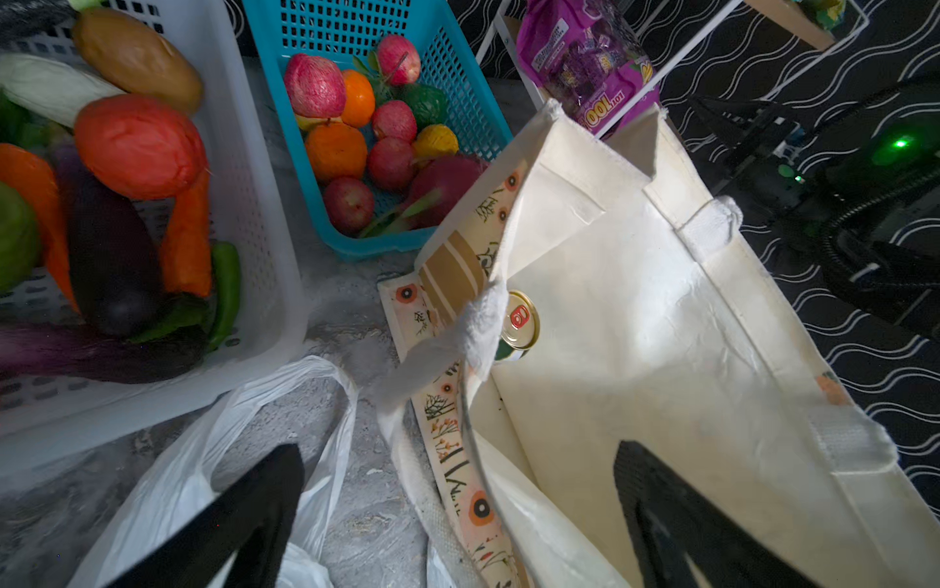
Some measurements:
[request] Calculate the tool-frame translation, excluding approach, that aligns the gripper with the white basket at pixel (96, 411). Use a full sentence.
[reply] It's 190 millimeters to the left and 49 millimeters down in the gripper's frame.
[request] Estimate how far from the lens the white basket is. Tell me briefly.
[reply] Maybe 172 millimeters.
